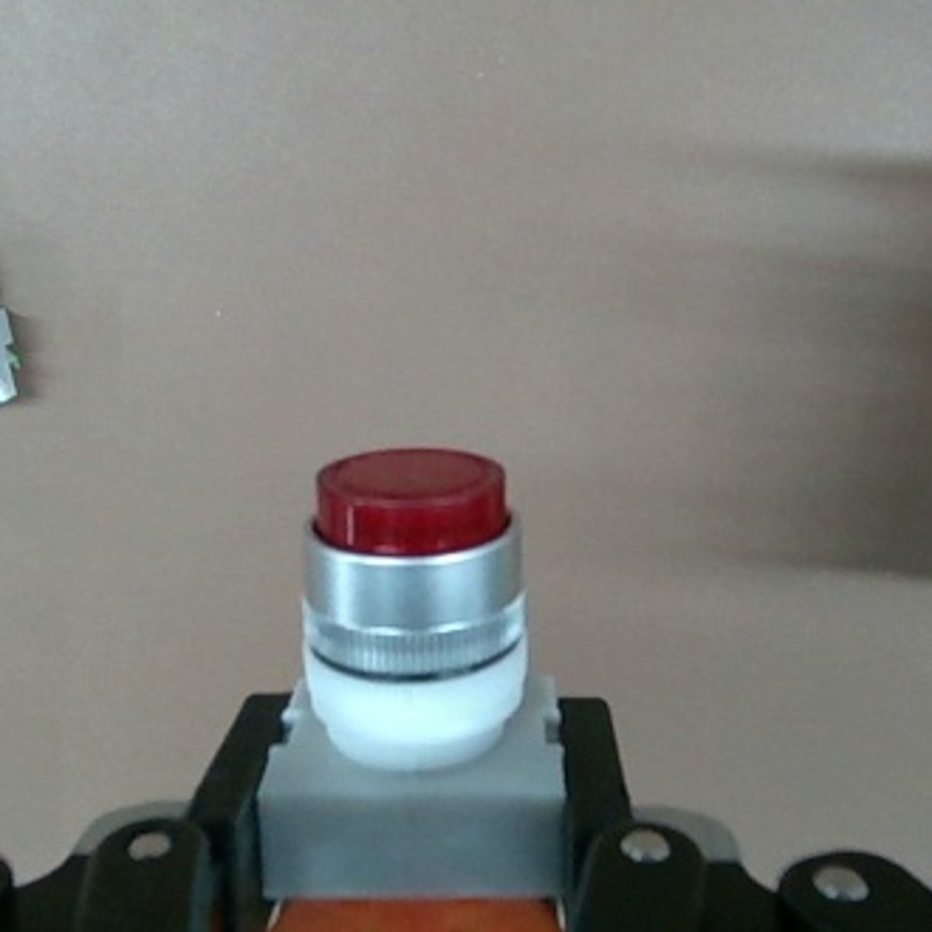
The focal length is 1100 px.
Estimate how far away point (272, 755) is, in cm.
13.9
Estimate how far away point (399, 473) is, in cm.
13.8
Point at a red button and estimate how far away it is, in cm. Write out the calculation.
Location: (405, 504)
Endpoints: (320, 502), (504, 502)
Apparent size = 504 − 320 = 184 px
Real size ≈ 2.2 cm
Depth = focal length × real size ÷ apparent size = 1100 × 2.2 ÷ 184 = 13.2 cm
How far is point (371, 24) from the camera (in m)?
0.414
